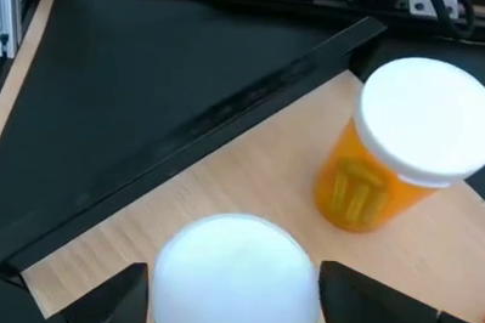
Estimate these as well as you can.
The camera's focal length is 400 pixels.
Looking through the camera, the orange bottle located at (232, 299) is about 9.9 centimetres away.
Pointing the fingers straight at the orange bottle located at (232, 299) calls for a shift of 0.1 centimetres left and 0.0 centimetres down.
